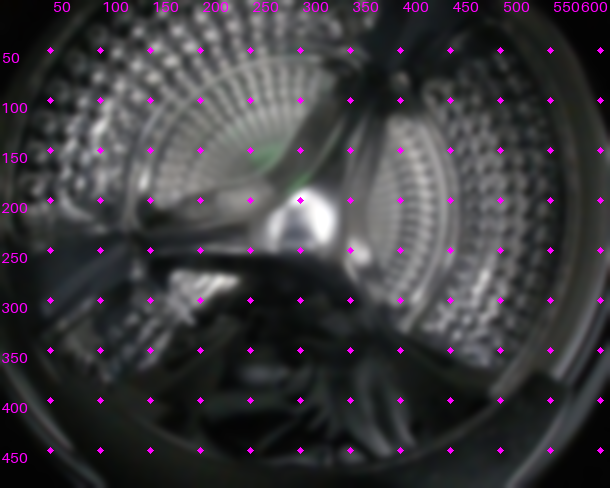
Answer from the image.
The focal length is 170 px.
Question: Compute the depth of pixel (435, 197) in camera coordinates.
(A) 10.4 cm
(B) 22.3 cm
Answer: B

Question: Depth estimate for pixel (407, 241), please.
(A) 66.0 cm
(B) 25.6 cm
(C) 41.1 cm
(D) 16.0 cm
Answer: B

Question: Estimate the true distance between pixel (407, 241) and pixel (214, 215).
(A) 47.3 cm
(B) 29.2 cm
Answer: B

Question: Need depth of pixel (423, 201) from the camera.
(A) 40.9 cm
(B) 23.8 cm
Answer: B

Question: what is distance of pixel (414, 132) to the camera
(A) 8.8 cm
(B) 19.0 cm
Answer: B

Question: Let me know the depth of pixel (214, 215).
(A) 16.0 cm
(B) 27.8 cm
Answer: A

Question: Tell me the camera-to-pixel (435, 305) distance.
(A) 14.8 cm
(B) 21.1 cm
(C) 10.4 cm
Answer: B

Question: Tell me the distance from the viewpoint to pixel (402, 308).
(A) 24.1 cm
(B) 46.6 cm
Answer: A

